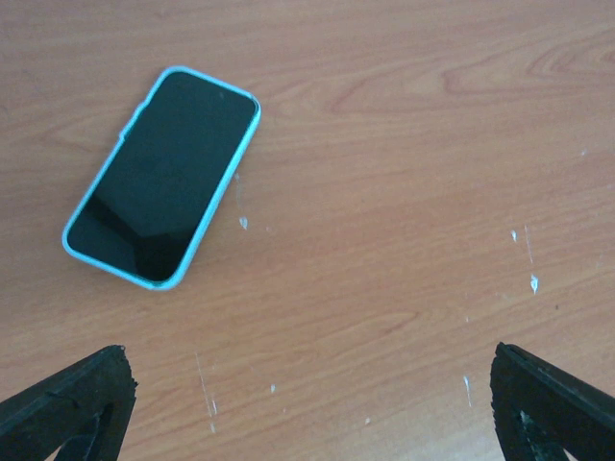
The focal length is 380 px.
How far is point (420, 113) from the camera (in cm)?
30.9
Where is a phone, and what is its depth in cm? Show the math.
Location: (164, 177)
Edge pixels: (113, 273), (210, 76)
Span in pixels = sqrt((210 - 113)^2 + (273 - 76)^2) = 220 px
Physical span: about 15.2 cm
Depth = focal length * physical span / span in pixels = 380 * 15.2 / 220 = 26.3 cm
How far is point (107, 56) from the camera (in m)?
0.277
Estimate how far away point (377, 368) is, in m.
0.244
